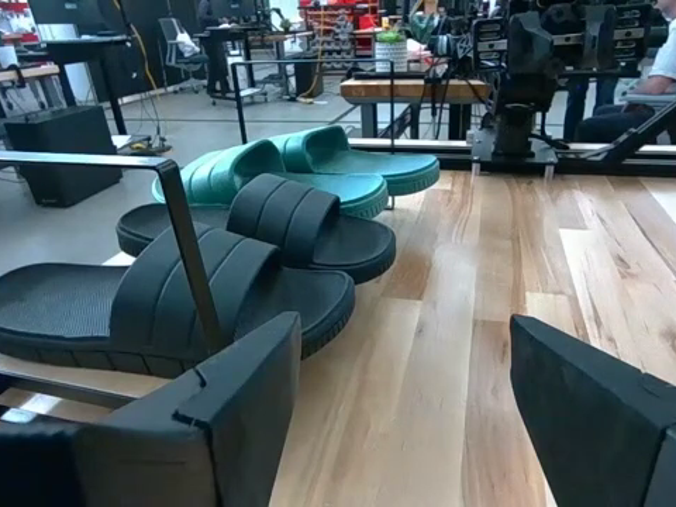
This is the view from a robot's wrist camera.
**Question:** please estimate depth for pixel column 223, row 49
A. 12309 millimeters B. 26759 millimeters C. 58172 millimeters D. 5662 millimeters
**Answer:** D

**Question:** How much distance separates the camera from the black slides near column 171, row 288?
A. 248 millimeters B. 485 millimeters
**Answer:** A

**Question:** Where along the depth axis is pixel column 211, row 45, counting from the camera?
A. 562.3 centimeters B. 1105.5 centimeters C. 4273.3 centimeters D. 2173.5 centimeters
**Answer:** A

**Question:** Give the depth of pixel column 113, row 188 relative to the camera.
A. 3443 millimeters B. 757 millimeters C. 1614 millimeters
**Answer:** A

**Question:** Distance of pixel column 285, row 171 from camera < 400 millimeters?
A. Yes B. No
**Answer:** B

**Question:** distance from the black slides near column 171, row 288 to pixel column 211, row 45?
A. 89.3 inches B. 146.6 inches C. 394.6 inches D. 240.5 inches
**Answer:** D

